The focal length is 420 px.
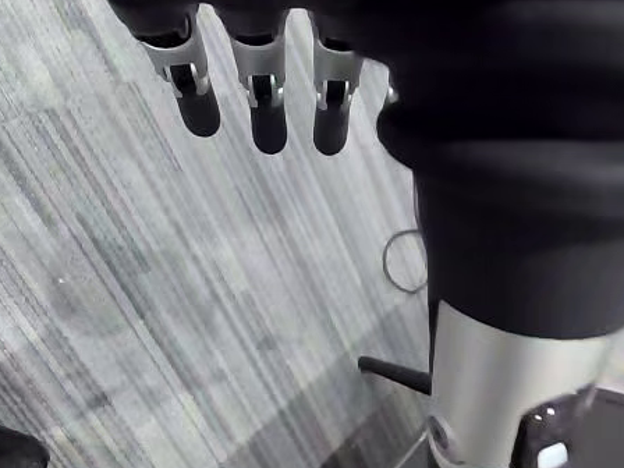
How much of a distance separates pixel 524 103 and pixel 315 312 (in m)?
0.77

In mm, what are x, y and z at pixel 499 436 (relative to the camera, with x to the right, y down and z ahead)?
(32, 34, 70)

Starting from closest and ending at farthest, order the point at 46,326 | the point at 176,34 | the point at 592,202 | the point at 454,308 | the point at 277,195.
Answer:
the point at 592,202 < the point at 454,308 < the point at 176,34 < the point at 46,326 < the point at 277,195

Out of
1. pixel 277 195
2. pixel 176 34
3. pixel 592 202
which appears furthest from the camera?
pixel 277 195

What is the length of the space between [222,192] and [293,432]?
17.87 inches

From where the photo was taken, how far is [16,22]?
1.759ft

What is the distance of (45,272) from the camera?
1.887 ft

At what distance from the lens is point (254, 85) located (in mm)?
155

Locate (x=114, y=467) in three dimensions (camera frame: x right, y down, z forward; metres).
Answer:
(-0.273, 0.325, 0.635)

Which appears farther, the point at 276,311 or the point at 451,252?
the point at 276,311

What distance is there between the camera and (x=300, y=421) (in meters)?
0.80

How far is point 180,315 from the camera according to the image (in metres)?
0.67

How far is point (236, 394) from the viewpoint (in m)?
0.73

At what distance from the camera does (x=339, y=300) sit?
2.715ft

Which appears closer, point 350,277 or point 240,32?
point 240,32

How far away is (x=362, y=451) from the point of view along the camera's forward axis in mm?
889

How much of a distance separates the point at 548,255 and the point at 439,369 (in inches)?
1.25

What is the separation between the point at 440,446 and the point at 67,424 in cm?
65.8

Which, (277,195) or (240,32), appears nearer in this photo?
(240,32)

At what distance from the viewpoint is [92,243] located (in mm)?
600

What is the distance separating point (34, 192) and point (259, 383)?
0.45 m

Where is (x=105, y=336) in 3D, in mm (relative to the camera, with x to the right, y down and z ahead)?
(-283, 139, 615)

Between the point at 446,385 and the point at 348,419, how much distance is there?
86.2 cm
